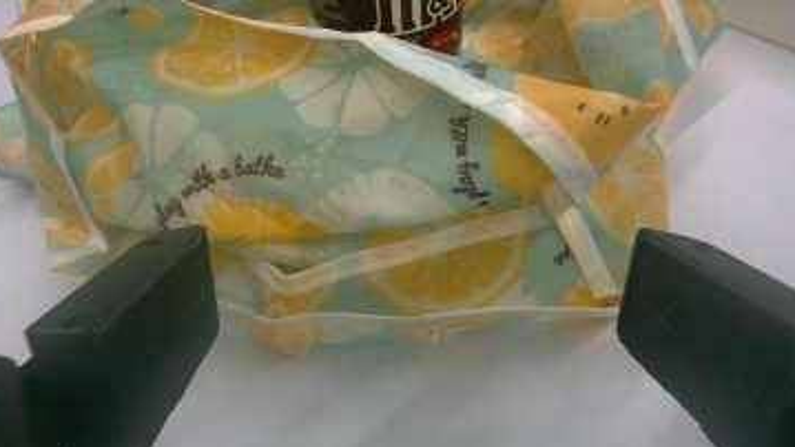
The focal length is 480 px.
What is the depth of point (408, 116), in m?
0.121
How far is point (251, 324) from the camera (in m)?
0.135
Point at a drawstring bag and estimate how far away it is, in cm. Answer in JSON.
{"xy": [419, 186], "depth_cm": 12.2}
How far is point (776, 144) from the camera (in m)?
0.183
